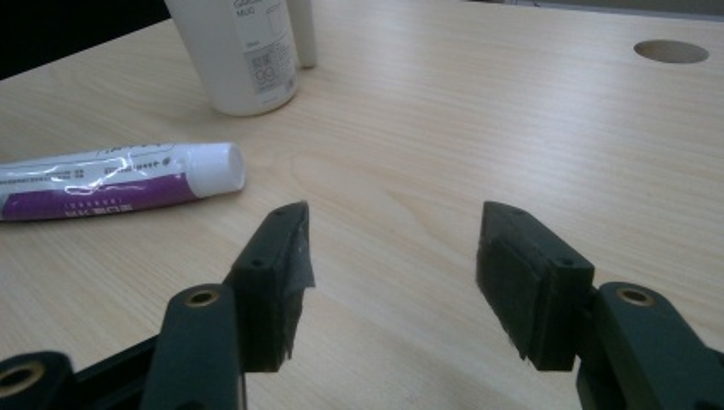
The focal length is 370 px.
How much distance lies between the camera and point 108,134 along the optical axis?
0.271m

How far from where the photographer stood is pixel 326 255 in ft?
0.561

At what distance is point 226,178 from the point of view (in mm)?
193

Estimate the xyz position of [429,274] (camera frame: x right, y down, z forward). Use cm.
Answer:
(2.9, 2.9, 15.8)

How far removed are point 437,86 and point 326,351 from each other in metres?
0.214

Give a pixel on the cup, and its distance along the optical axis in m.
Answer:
(243, 52), 0.236 m

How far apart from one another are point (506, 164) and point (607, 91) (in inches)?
4.28

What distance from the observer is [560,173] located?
7.62 inches

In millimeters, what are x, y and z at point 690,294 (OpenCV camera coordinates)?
(122, 33, 136)

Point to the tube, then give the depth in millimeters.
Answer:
[110, 181], 192 millimeters

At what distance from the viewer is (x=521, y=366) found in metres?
0.127

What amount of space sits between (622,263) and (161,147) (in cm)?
22.4

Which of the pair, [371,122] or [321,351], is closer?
[321,351]

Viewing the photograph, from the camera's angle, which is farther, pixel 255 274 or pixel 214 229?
pixel 214 229

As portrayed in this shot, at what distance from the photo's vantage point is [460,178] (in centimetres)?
20.0

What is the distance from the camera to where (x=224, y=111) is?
0.271 metres

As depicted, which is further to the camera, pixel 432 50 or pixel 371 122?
pixel 432 50

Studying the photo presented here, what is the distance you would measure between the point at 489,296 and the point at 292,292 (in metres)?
0.049

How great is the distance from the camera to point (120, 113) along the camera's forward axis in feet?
0.963
